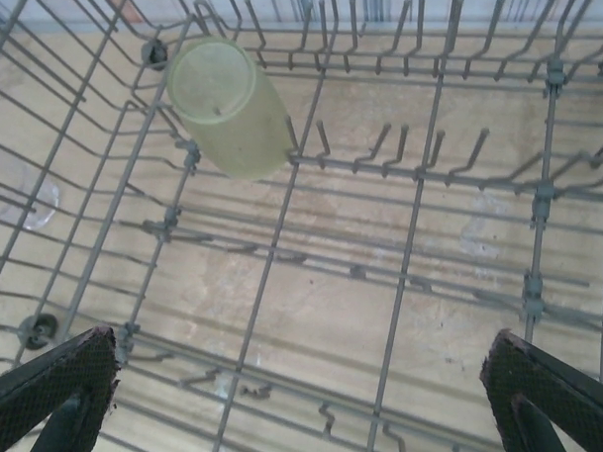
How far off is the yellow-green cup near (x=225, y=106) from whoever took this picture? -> 239 millimeters
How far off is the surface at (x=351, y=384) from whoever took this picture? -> 315 millimeters
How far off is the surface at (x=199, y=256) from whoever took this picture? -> 384 millimeters
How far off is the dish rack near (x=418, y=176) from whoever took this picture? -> 335 millimeters
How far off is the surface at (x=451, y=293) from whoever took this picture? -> 321 millimeters
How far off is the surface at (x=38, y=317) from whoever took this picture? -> 379 millimeters
